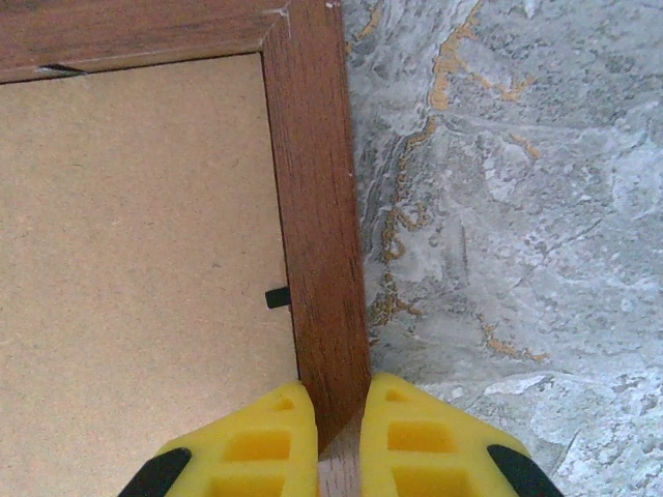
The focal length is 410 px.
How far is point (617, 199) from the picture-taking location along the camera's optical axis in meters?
0.089

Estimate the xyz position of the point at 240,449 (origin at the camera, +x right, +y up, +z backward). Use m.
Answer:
(-0.016, -0.036, -0.072)

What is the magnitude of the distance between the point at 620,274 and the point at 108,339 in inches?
5.01

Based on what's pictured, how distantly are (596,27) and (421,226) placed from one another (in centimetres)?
5.4

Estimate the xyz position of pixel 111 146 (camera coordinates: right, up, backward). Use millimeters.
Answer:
(-52, 24, -95)

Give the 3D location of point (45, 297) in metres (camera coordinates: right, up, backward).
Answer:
(-0.075, -0.013, -0.104)

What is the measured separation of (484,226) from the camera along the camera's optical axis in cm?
9.3

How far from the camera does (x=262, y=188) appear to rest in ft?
0.306

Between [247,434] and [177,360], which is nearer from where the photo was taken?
[247,434]

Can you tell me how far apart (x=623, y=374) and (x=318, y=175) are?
8.7cm

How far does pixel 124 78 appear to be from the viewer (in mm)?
91

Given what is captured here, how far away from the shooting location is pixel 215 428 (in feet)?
0.229

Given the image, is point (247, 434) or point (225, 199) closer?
point (247, 434)

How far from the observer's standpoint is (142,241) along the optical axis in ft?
0.324

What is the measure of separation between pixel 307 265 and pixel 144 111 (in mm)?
52

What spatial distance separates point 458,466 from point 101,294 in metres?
0.092

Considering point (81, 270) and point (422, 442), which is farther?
point (81, 270)

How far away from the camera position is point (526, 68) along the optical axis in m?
0.086

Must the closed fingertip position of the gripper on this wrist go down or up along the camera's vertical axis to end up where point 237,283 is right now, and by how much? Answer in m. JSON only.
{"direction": "up", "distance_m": 0.027}

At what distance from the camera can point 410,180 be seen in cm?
9.2

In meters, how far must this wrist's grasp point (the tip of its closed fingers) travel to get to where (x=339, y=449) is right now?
0.015

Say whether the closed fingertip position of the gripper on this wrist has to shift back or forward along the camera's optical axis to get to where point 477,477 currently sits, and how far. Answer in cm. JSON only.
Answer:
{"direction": "back", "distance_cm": 3.6}

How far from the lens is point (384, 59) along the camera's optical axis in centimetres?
8.8

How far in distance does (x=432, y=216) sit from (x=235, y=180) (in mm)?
46

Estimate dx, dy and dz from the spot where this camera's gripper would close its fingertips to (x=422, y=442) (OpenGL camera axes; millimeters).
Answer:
(15, 1, 21)
